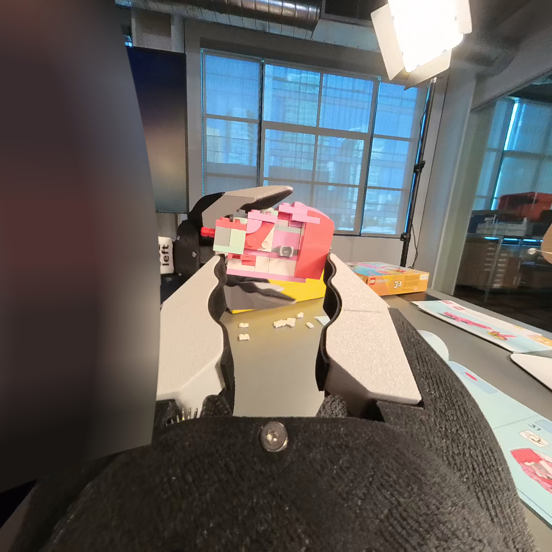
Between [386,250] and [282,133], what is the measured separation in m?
2.226

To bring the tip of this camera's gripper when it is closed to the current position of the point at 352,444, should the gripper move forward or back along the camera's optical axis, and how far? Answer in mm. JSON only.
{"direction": "back", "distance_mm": 105}

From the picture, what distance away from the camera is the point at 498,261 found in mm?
3162

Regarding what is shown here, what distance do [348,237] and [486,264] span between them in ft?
6.040

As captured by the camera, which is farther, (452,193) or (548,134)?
(548,134)

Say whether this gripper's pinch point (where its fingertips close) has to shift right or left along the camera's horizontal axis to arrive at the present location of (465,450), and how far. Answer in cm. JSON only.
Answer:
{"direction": "right", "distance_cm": 4.2}

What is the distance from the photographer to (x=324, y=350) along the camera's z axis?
0.075 metres

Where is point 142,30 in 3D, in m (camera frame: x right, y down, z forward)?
(-1.352, -2.478, 2.339)

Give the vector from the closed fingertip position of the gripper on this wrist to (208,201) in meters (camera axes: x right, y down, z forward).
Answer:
(-0.061, -0.054, 0.056)

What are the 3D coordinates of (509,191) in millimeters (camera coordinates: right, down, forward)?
(3607, -1302, 3585)

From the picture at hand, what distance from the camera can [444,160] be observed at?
3.118 metres

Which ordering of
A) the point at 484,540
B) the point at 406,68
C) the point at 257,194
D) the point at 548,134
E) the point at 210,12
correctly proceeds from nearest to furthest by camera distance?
the point at 484,540 → the point at 257,194 → the point at 406,68 → the point at 210,12 → the point at 548,134

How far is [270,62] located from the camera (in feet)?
9.182

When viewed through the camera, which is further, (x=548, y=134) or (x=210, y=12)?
(x=548, y=134)

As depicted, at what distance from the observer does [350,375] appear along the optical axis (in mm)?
66

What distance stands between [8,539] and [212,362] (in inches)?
7.83

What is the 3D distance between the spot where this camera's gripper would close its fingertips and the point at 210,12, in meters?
3.086

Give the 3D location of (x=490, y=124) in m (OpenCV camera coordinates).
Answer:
(2.691, -1.900, 2.908)

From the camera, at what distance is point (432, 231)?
329.4 cm

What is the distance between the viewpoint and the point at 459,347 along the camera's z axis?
1.271 ft

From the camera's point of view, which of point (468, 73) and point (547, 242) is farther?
point (468, 73)

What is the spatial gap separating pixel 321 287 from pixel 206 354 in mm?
546

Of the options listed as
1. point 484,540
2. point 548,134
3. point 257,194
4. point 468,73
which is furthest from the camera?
point 548,134

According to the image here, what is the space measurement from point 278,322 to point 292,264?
0.311 meters

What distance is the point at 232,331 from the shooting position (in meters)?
0.405

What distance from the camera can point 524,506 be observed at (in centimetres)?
16.6

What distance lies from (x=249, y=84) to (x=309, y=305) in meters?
3.337
